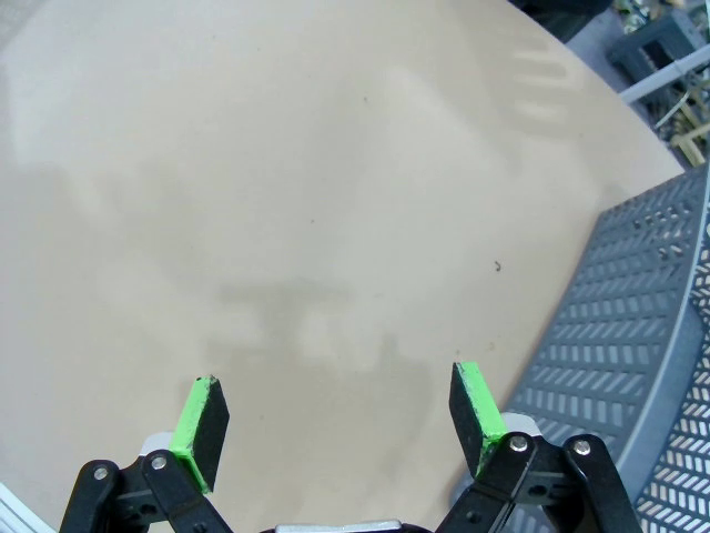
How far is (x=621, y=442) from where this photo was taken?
141mm

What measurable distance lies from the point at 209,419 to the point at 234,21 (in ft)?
0.922

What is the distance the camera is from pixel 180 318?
0.228 m

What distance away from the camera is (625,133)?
0.319m

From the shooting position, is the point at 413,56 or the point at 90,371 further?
the point at 413,56

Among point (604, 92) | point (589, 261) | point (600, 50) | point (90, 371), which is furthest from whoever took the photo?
point (600, 50)

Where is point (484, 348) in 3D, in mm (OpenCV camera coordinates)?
(89, 51, 262)

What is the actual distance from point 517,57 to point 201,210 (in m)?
0.291

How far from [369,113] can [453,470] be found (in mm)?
253

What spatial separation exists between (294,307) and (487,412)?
0.515ft

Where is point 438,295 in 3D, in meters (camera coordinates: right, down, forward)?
(0.055, 0.015, 0.260)

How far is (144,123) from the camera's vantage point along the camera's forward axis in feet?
0.778

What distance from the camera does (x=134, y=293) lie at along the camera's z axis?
22.5cm

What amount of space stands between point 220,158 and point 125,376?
151mm

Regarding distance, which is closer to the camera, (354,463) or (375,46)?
(354,463)

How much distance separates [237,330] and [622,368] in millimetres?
218

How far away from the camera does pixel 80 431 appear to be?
0.206 m

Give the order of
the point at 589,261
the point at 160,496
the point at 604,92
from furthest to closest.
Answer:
1. the point at 604,92
2. the point at 589,261
3. the point at 160,496

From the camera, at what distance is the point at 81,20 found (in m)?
0.234

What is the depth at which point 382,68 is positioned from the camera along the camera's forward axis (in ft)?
0.898

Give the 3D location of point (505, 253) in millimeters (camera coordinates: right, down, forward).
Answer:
(107, -13, 274)

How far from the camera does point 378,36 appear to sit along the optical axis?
277 mm

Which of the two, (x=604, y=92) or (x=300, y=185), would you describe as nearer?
(x=300, y=185)
